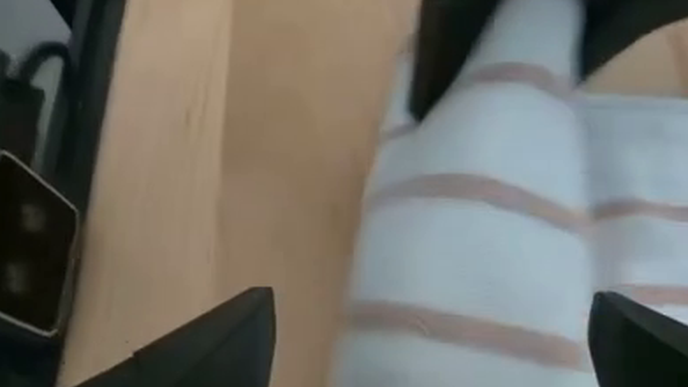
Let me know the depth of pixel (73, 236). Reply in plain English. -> Judging by eye, pixel (73, 236) is 18.2 centimeters from the camera.
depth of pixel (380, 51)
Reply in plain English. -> Seen from the camera, pixel (380, 51) lies at a depth of 22.7 centimeters.
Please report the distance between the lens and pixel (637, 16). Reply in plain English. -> The camera sees pixel (637, 16) at a depth of 16.1 centimeters.
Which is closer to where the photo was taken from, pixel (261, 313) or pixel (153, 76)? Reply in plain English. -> Comparing how far pixel (261, 313) and pixel (153, 76) are from the camera, the nearer is pixel (261, 313).
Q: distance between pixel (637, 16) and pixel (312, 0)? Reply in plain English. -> Measured in 3D, the distance from pixel (637, 16) to pixel (312, 0) is 13.0 centimeters.
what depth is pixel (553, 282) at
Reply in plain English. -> The camera is separated from pixel (553, 282) by 13.7 centimeters.
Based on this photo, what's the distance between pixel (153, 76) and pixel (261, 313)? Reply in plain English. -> A string stretched from pixel (153, 76) to pixel (261, 313) would measure 15.6 centimeters.
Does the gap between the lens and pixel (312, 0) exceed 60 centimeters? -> No.
